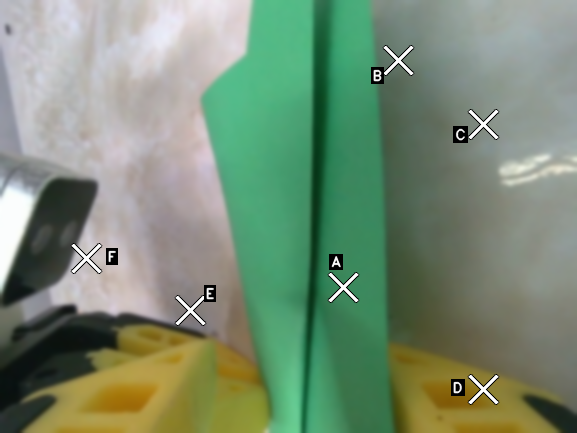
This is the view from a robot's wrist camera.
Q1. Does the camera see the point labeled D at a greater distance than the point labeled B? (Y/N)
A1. N

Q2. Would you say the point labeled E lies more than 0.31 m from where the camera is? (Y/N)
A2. N

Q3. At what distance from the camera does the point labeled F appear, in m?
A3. roughly 0.318 m

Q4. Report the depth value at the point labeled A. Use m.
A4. roughly 0.080 m

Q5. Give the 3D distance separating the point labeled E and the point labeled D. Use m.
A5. roughly 0.149 m

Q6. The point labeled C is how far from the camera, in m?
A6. roughly 0.077 m

